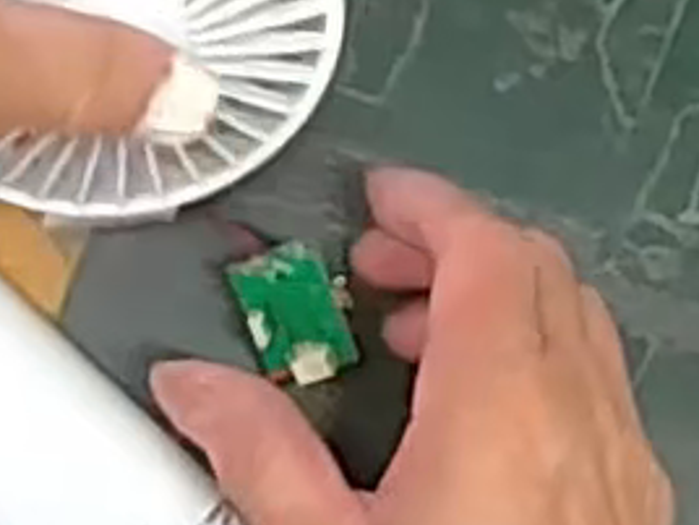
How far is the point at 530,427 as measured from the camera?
32.3 cm

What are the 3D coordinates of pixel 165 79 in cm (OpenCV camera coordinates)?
(-3.4, -3.4, 32.2)

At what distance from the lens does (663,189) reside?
41.1 cm

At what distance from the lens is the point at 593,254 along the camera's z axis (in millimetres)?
407

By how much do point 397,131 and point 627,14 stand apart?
0.063 meters

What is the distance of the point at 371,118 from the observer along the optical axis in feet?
1.325

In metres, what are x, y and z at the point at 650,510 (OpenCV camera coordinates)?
(0.060, 0.049, 0.337)

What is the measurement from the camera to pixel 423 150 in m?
0.403

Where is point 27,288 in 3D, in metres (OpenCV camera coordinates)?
(-0.072, 0.006, 0.386)

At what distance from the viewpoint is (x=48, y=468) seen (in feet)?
1.214

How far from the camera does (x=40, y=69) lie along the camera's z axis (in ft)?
0.998

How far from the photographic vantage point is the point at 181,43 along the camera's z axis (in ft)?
1.072

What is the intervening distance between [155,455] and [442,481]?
7.8cm

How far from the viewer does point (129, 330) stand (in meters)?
0.461

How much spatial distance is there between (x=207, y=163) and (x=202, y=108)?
0.124ft
